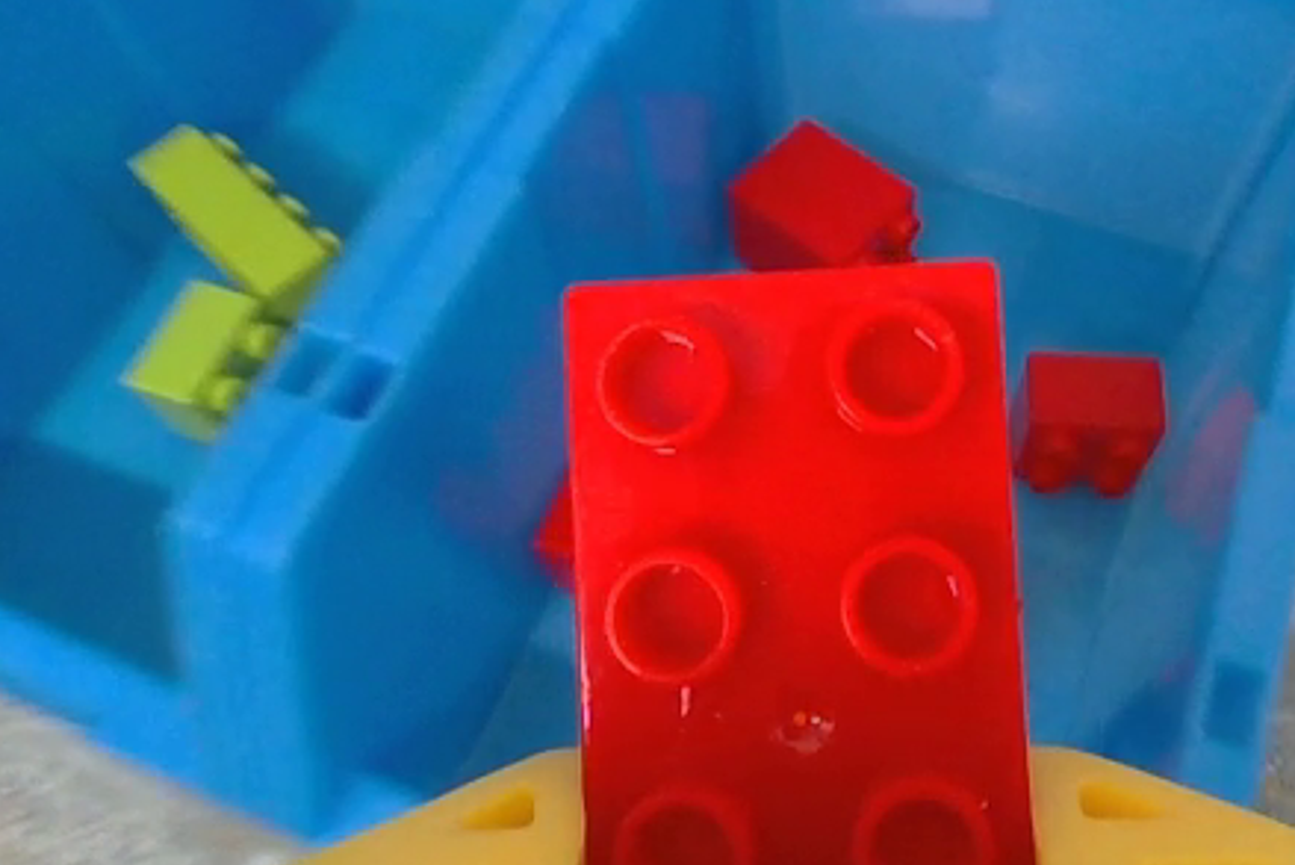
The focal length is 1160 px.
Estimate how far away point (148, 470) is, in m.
0.301
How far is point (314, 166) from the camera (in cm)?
34.8
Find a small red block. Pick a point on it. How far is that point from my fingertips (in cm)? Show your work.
Where the fingertips would meet: at (810, 812), depth ≈ 9.3 cm
Small red block: at (809, 205), depth ≈ 29.8 cm
Ahead = object depth - fingertip depth = 29.8 - 9.3 = 20.5 cm
Right of the fingertips ≈ 0.2 cm
Down from the fingertips ≈ -8.0 cm
Distance = √(ahead² + right² + down²) = √(20.5² + 0.2² + (-8.0)²) = 22.0 cm
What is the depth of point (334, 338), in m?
0.191
